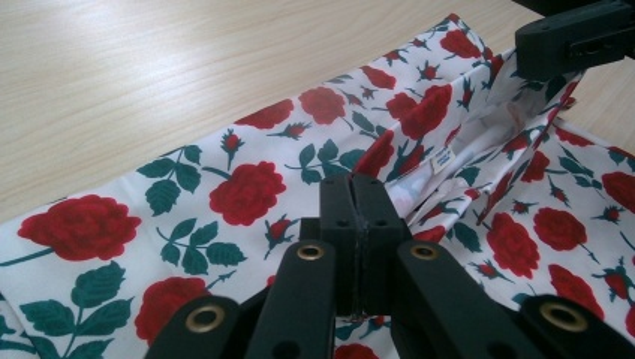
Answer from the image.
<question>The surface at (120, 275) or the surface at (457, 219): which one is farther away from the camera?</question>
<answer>surface at (457, 219)</answer>
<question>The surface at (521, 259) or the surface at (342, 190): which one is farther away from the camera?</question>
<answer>surface at (521, 259)</answer>
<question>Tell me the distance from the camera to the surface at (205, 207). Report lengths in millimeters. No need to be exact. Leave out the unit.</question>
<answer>175</answer>
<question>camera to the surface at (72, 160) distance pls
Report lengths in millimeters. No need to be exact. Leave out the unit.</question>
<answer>188</answer>
